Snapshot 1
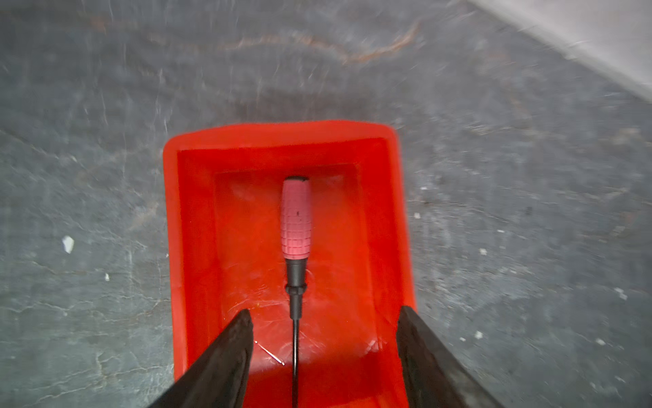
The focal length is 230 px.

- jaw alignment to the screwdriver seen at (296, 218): left: 0.019 m, then up: 0.002 m
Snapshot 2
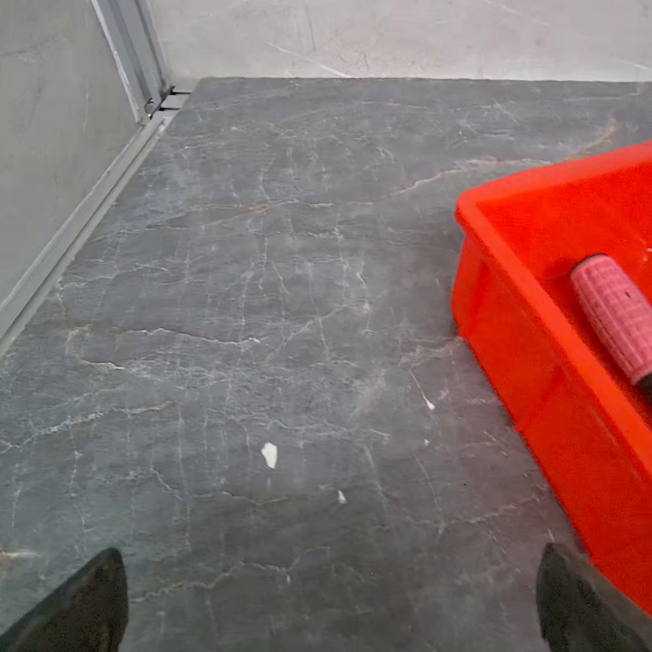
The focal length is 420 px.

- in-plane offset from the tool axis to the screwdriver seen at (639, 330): right: 0.124 m, then up: 0.018 m
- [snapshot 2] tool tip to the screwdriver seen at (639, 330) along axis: 0.087 m
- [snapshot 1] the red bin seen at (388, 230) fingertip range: 0.075 m
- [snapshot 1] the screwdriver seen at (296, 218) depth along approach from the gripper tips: 0.075 m
